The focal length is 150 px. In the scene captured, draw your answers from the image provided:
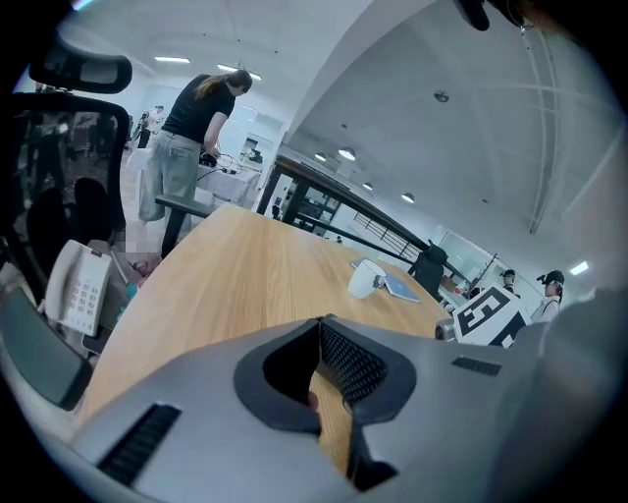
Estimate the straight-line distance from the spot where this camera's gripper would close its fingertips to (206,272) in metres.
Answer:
0.228

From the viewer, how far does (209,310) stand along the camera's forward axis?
172mm

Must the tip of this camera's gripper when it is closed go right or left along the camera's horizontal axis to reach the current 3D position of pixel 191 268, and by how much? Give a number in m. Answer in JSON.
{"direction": "left", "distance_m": 0.220}

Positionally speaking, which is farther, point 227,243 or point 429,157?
point 429,157

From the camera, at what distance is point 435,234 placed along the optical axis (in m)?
4.616

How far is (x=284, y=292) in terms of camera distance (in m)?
0.281

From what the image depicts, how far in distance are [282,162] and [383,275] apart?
624 millimetres

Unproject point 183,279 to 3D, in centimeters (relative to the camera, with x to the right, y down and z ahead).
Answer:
(-20.8, 4.8, 18.5)

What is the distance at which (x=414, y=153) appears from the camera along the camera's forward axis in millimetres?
3124

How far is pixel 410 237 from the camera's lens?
3.595 ft

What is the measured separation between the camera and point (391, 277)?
0.627 meters

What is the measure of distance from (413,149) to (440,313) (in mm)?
4265

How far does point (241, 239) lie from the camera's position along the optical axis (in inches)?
14.46

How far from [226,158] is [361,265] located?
63.63 inches

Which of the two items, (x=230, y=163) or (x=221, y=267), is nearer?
(x=221, y=267)

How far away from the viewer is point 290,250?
450 mm

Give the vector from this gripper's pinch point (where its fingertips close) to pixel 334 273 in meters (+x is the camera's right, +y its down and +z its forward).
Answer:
(0.051, 0.023, 0.340)

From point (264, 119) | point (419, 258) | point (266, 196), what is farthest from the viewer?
point (264, 119)

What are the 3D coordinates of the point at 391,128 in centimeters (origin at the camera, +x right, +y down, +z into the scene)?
(181.1, -288.5, 271.9)

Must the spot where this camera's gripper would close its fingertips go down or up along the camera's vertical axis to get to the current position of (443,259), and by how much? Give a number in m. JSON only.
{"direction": "down", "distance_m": 0.054}

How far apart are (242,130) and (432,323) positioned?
5267 millimetres

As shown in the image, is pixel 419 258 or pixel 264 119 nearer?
pixel 419 258

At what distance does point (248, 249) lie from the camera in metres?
0.345

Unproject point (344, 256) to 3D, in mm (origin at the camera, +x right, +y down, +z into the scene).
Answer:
(127, 34, 623)

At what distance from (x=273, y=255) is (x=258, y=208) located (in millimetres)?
442

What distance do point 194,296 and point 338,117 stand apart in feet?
15.806

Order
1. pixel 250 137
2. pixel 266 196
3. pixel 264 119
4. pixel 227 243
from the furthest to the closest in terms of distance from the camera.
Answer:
pixel 250 137, pixel 264 119, pixel 266 196, pixel 227 243
